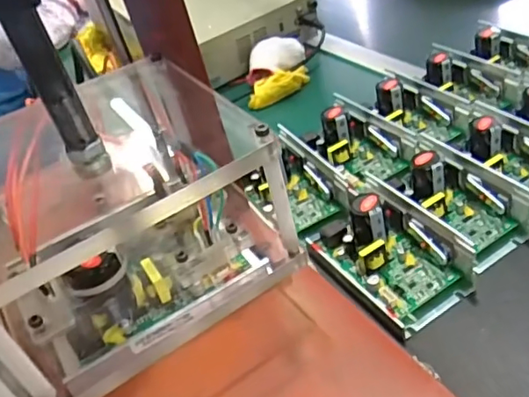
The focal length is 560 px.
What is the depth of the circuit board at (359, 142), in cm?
57.4
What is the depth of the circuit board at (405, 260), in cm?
45.5
